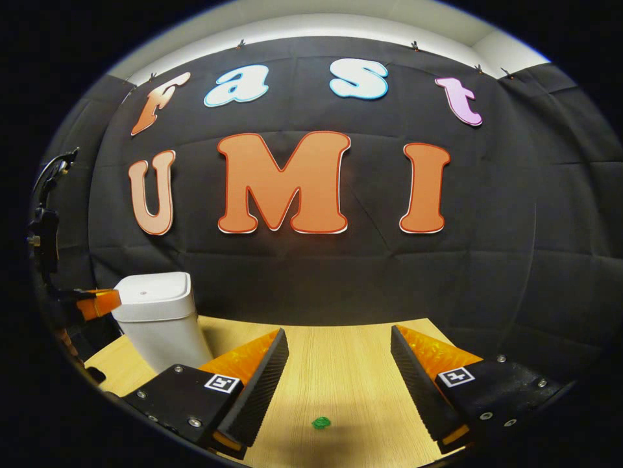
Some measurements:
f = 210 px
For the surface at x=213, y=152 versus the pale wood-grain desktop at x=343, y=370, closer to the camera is the pale wood-grain desktop at x=343, y=370.
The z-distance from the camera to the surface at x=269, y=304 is 59.4 centimetres.
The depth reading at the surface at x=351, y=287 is 57.8 centimetres.
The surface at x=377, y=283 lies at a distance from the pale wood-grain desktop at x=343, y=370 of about 30.2 centimetres.
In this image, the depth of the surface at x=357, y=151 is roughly 52.4 centimetres.
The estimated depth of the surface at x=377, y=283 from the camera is 57.6 centimetres.
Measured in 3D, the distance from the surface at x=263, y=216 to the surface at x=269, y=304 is 29.9 centimetres.
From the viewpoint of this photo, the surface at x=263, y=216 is 54.5 centimetres away.
